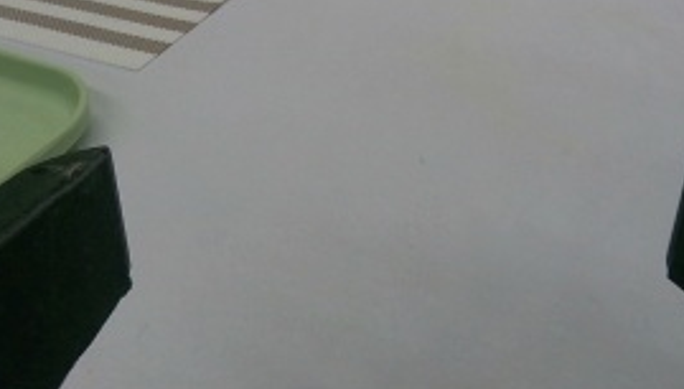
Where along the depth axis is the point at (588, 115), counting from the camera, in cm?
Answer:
22.5 cm
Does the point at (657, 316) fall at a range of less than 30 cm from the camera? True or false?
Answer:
true
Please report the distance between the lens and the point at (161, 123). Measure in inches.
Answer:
8.8 in
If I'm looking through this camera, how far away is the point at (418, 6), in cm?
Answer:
29.7 cm
